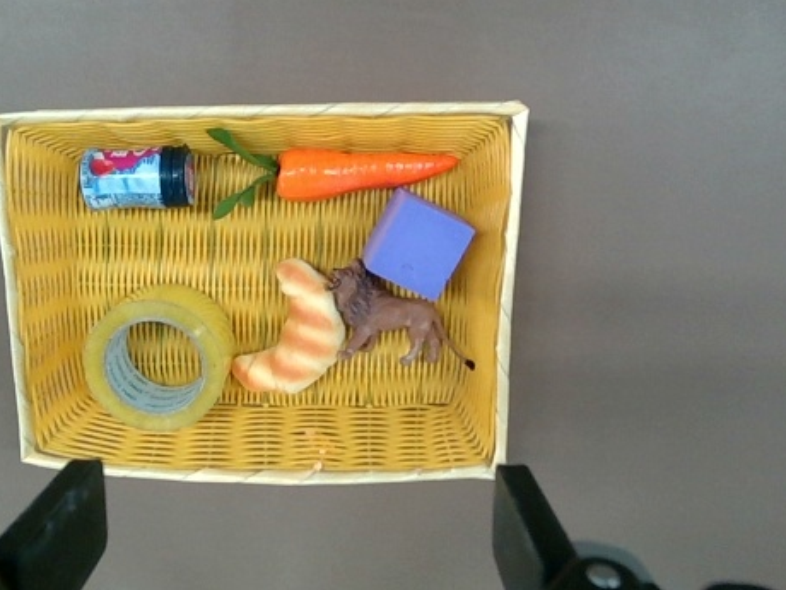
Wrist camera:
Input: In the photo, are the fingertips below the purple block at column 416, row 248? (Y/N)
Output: Y.
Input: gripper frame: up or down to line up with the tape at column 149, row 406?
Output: In the gripper's frame, the vertical direction toward the tape at column 149, row 406 is down.
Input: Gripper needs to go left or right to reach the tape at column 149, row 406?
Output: That's left.
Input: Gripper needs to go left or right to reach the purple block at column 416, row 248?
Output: That's right.
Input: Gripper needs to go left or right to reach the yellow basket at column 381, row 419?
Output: That's right.
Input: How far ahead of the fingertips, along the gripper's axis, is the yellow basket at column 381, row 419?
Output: Something like 383 millimeters.
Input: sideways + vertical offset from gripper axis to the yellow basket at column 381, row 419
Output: You'd move 42 millimeters to the right and 139 millimeters down.
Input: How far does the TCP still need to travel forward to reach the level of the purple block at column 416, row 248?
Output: That'd be 328 millimeters.
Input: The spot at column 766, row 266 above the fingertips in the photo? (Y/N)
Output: Y.
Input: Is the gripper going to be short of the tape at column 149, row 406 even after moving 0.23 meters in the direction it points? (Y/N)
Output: Y
